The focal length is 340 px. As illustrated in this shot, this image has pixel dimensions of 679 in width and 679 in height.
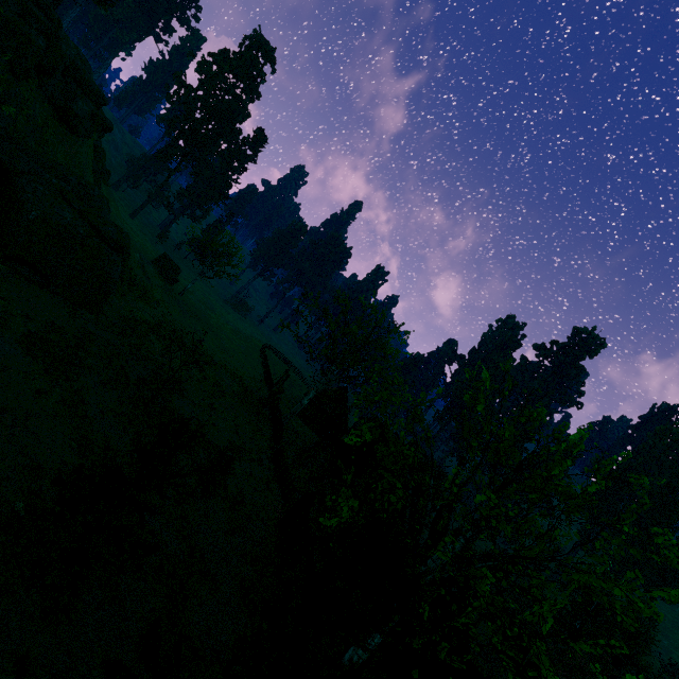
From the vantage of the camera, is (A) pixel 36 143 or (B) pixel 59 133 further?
(B) pixel 59 133

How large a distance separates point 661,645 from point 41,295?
4414 inches

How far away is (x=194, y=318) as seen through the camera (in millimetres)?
42625

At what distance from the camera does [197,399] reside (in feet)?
90.9

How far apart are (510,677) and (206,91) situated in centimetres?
8228

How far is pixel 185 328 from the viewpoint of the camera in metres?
36.5

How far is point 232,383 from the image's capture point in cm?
3481

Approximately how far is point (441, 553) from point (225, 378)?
30.0 metres

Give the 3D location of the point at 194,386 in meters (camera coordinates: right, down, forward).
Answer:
(-12.20, 3.98, 28.61)

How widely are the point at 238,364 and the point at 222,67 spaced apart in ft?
192

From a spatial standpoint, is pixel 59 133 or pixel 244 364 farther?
pixel 244 364

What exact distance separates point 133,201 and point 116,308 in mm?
67165

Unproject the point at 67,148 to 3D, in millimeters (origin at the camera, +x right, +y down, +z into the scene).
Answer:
(-23145, -16287, 28875)

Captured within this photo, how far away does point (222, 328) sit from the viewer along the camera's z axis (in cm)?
5575

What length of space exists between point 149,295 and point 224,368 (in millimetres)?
10390

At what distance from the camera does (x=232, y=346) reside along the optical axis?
48.3 meters

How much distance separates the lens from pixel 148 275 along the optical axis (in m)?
36.2

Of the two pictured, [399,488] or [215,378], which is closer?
[399,488]

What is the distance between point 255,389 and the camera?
3900 centimetres

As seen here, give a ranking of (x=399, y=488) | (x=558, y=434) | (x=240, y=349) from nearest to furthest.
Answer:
1. (x=399, y=488)
2. (x=558, y=434)
3. (x=240, y=349)

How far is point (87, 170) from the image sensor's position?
1275 inches

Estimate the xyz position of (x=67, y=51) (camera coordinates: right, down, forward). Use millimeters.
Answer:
(-19851, -21012, 24766)

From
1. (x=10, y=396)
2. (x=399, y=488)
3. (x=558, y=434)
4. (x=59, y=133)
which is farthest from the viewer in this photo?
(x=59, y=133)
